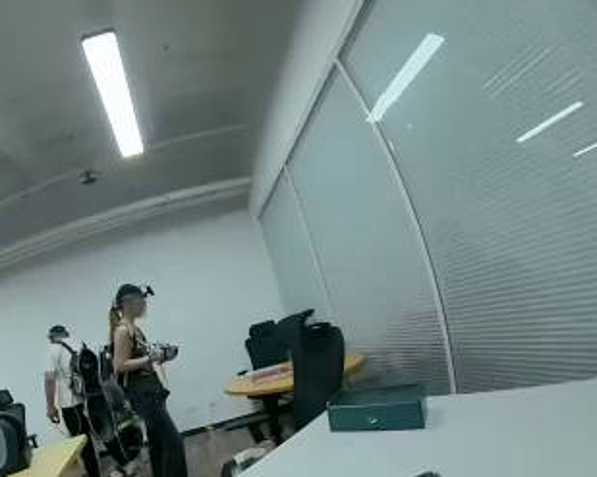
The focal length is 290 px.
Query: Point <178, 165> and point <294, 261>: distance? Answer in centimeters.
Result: 191.8 cm
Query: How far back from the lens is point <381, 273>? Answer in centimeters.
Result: 171.5 cm
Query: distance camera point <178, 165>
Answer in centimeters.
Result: 347.2 cm
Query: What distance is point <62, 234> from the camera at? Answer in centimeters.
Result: 240.8 cm
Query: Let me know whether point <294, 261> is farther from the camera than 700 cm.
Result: Nope
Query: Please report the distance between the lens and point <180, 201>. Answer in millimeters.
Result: 3025 mm
